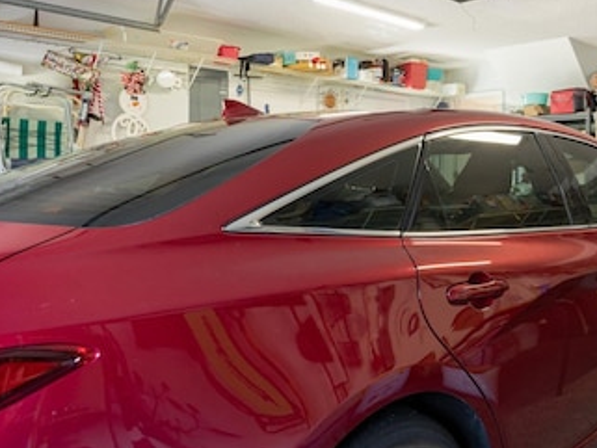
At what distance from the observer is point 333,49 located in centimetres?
654

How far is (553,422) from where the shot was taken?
153cm

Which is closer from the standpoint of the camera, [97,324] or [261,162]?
[97,324]

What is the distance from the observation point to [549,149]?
1.78 metres

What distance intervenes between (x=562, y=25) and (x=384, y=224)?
492cm

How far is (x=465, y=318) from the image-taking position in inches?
49.6

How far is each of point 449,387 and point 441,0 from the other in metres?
4.04

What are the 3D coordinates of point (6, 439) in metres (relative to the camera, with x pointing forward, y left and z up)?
(0.78, 0.34, -0.25)

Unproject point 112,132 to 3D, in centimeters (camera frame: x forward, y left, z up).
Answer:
(516, 155, 81)

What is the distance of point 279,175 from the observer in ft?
3.79

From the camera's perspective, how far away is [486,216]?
4.84 ft

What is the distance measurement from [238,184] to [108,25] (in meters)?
4.43

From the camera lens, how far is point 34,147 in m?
4.80

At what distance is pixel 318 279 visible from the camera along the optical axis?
106 centimetres

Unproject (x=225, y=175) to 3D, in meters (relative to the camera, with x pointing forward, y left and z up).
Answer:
(1.16, 0.14, 0.10)

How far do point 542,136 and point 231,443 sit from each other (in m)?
1.40

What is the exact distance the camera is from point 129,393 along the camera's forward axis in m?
0.86

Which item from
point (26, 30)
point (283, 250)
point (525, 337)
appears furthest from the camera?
point (26, 30)

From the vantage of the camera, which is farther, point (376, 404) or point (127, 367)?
point (376, 404)

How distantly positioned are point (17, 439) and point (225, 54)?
479cm

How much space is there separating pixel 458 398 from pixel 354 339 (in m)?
0.37

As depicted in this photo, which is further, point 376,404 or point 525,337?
point 525,337

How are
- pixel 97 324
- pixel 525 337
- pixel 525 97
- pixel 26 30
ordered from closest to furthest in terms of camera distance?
pixel 97 324 < pixel 525 337 < pixel 26 30 < pixel 525 97
